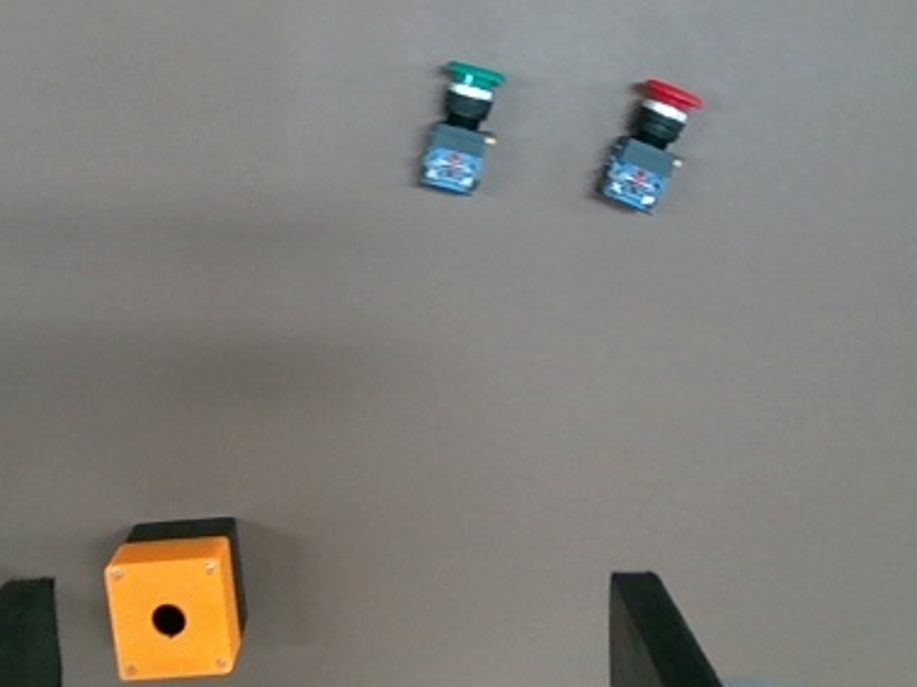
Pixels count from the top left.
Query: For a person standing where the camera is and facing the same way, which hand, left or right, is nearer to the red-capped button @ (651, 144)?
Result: right
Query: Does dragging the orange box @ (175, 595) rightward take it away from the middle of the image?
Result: no
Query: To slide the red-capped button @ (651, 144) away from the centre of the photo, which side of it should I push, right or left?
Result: left
